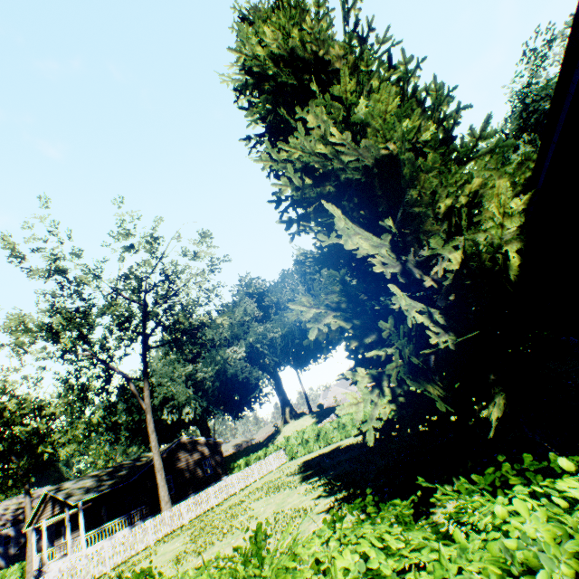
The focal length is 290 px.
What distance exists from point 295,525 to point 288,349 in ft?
160

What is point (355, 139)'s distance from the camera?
871 centimetres

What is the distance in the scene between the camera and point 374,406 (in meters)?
6.55

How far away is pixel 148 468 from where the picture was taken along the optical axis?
1122 inches

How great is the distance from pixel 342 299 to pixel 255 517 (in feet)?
36.7

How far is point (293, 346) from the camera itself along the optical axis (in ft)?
182

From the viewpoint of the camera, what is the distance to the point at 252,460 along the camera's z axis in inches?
1636

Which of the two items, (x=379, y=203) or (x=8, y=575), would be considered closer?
(x=379, y=203)

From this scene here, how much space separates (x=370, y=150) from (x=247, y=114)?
594cm

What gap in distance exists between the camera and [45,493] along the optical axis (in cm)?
2631

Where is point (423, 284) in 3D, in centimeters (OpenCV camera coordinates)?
(307, -11, 661)

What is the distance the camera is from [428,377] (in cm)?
628

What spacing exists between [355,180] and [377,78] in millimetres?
3789

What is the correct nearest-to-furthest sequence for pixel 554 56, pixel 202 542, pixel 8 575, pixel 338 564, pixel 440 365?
pixel 338 564 < pixel 440 365 < pixel 202 542 < pixel 554 56 < pixel 8 575

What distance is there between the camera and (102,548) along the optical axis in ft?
52.7

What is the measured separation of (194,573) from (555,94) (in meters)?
5.55

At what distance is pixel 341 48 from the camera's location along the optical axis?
10484 millimetres

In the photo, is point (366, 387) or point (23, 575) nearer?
point (366, 387)

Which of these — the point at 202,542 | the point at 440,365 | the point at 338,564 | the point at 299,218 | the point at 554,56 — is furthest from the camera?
the point at 554,56

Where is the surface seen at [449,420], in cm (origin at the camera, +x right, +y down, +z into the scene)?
(466, 382, 845)

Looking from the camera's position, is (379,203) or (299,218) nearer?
(379,203)

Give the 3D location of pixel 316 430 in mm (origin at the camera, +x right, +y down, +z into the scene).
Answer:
(2629, 13857, 28516)

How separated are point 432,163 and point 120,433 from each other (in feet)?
178
